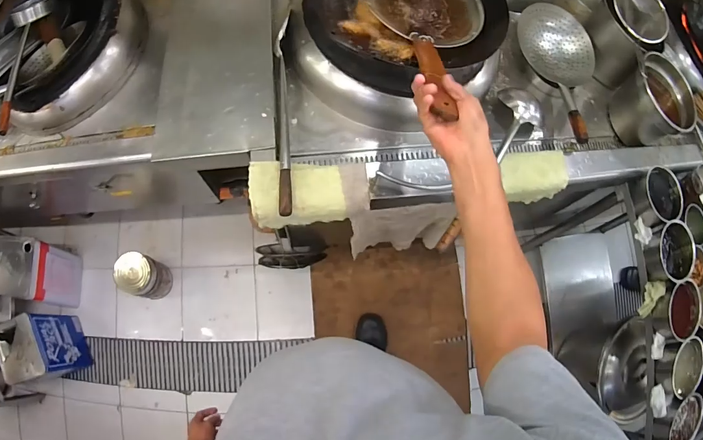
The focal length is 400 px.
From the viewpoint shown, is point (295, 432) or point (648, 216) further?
point (648, 216)

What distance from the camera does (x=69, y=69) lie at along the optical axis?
0.77 meters

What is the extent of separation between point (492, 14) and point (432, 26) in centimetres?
14.7

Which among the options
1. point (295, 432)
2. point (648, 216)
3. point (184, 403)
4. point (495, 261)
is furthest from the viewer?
point (184, 403)

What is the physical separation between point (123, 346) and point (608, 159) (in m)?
1.91

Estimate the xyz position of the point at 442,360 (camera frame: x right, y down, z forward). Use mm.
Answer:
(393, 590, 1573)

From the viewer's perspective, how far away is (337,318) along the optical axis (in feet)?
5.05

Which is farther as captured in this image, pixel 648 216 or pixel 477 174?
pixel 648 216

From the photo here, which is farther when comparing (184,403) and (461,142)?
(184,403)

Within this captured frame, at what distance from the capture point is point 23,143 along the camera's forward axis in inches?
33.82

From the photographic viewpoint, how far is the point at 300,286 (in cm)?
158.1

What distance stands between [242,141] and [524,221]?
132.2 centimetres

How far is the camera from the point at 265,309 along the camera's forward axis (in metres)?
1.56

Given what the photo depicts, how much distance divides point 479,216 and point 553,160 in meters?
0.52

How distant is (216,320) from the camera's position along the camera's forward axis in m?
1.55

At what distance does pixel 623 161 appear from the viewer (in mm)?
883

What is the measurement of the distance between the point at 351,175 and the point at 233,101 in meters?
0.32

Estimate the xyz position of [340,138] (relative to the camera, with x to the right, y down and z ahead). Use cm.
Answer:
(-2.3, -18.5, 89.3)

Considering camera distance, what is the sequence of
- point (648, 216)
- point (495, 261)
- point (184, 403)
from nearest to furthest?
point (495, 261) → point (648, 216) → point (184, 403)

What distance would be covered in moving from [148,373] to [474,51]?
1682 millimetres

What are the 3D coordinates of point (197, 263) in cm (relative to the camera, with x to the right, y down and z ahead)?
(-64.2, 19.2, 158.8)

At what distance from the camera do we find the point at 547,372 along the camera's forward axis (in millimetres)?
319

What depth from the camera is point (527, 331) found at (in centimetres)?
42.0
